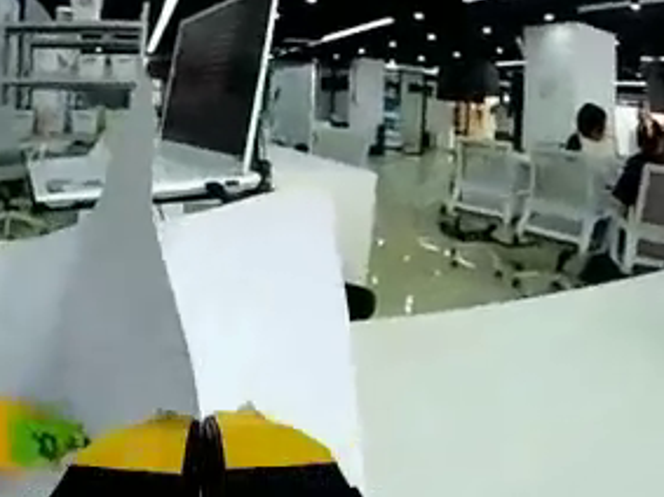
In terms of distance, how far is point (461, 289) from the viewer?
10.166 feet

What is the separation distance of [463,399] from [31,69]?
17.242ft

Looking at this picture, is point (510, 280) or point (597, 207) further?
point (510, 280)

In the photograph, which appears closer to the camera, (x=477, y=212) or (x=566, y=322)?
(x=566, y=322)

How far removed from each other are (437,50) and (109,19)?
334.5 centimetres

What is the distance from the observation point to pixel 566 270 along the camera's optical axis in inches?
118.95

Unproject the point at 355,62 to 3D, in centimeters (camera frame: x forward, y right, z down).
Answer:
(472.7, 29.4, -184.0)

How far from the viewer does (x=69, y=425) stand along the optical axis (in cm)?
15.5

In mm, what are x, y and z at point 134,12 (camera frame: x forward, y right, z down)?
(4212, -1871, -2348)

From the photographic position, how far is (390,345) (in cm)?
50.4

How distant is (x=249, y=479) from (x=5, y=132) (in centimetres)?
407.4

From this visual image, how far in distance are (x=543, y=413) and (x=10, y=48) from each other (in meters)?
5.253

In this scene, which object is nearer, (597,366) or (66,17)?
(597,366)

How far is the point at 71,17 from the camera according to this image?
12.676ft

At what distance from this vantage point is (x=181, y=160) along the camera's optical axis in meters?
0.664

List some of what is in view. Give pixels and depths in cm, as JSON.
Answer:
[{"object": "white table", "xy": [576, 444], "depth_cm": 34.3}]

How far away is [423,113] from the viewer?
4.840m

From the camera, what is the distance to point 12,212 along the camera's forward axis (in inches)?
123.64
